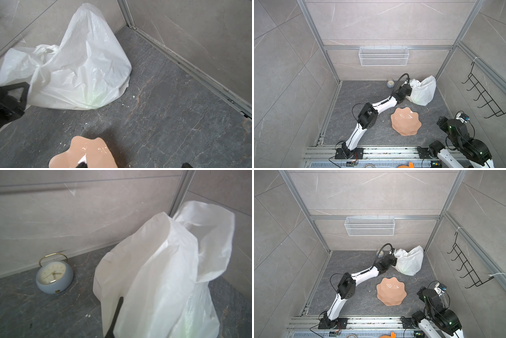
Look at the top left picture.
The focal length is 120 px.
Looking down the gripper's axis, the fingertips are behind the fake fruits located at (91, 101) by 0.296m.
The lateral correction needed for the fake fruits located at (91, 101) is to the left.
